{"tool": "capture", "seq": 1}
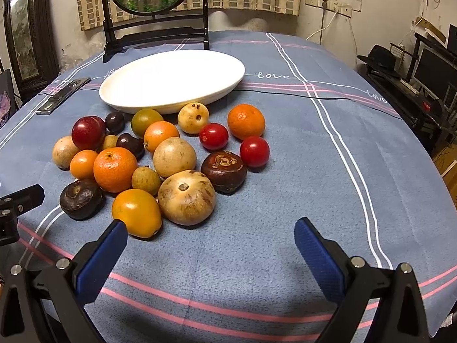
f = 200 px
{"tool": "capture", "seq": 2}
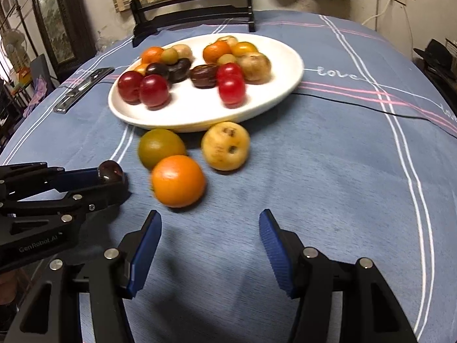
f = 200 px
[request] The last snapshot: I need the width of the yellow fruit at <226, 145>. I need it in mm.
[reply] 38 mm
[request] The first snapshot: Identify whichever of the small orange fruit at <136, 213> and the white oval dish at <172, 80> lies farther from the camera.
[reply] the white oval dish
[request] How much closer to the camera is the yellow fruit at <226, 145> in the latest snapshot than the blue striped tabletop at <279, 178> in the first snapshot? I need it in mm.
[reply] 44 mm
